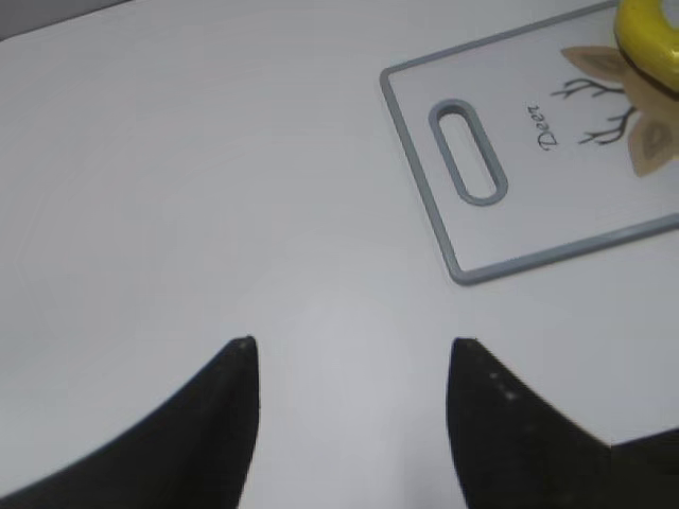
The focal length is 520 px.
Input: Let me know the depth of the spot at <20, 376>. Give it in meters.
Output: About 0.419 m from the camera.
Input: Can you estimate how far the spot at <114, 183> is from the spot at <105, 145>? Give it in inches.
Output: Around 1.9 in, point to point.
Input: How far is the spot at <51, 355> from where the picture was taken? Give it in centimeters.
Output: That's 42.2 cm.
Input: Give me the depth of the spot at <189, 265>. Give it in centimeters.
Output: Maybe 43.7 cm.
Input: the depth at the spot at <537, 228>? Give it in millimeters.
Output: Around 397 mm.
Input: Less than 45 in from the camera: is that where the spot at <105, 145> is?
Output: yes
